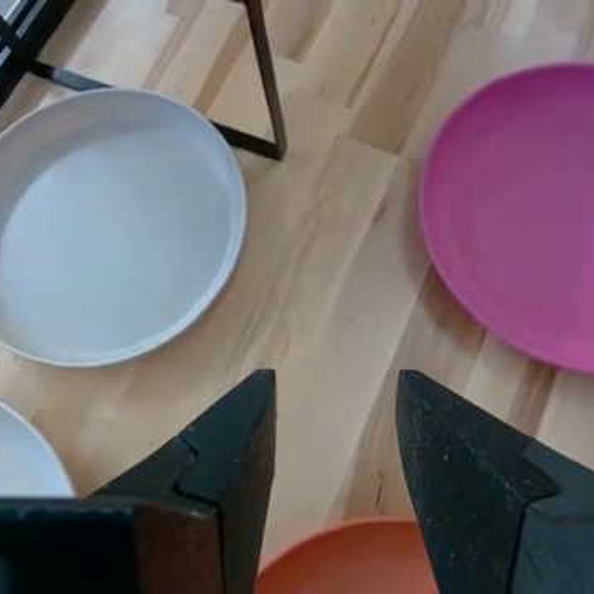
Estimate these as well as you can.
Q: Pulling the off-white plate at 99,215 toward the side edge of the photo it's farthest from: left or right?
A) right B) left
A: A) right
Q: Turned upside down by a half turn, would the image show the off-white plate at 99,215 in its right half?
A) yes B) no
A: A) yes
